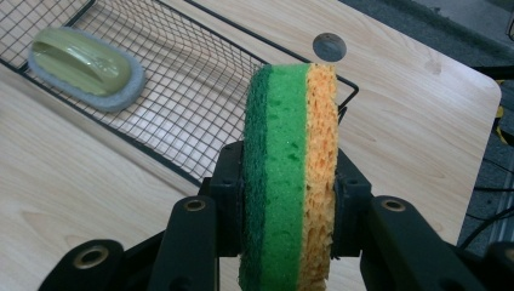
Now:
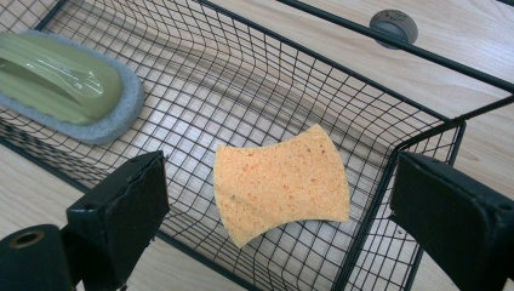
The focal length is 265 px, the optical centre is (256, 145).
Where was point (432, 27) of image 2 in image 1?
[357, 48]
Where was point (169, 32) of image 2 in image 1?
[166, 36]
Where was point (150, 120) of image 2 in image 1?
[149, 98]
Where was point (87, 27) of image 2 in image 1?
[105, 27]
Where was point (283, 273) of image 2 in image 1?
hidden
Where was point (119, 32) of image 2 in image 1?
[129, 32]
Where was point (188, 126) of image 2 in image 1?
[176, 104]
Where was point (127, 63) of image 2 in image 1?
[134, 56]
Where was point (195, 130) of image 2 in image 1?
[181, 107]
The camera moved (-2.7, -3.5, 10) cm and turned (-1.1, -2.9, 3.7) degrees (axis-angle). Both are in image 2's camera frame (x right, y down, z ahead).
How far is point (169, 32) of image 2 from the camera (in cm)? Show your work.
In image 1: (166, 36)
Lens distortion: small
Corrected for the turn = (166, 36) rotated by (1.1, 2.9, -3.7) degrees = (173, 37)
Shift in y = 37 - 32 = 5 px, too small to triangulate
Depth ≈ 26.7 cm
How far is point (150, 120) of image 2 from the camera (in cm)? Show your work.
In image 1: (149, 98)
Lens distortion: small
Corrected for the turn = (149, 98) rotated by (1.1, 2.9, -3.7) degrees = (161, 100)
Shift in y = 100 - 120 = -20 px
Pixels from centre = 100 - 145 = -45 px
Depth = (focal length * move down - pixels from centre * move ahead) / shift = (265 * (-3.5) - (-45) * 10) / (-20) = (-927.5 - (-450)) / (-20) = -477.5 / (-20) = 23.9 cm
